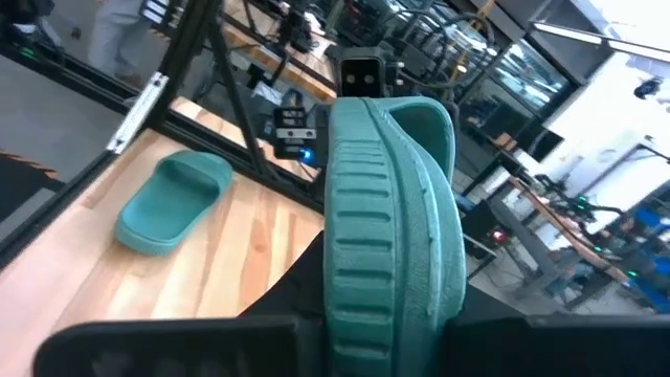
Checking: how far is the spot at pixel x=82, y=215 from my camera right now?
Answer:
Roughly 41.7 cm.
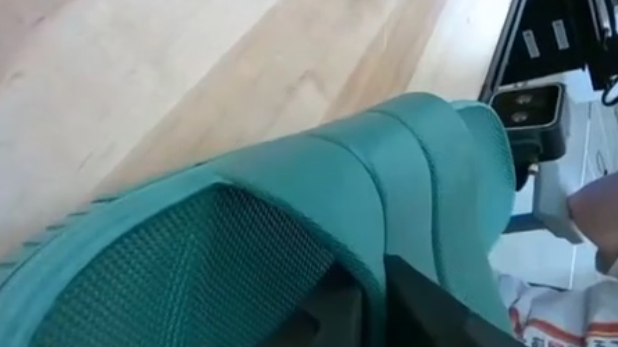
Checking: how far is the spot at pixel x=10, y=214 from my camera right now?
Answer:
Roughly 9.9 cm.
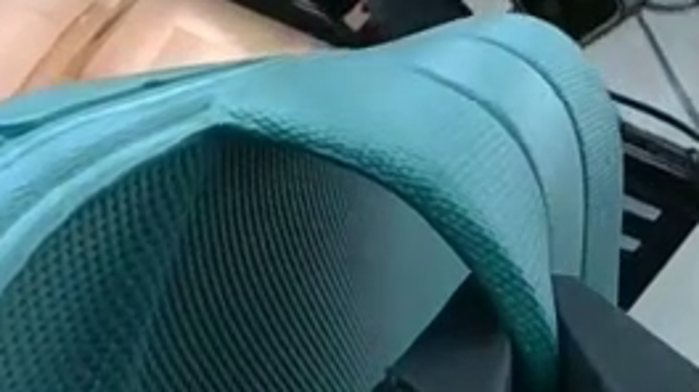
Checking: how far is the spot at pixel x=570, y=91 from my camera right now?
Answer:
Roughly 13.2 cm.
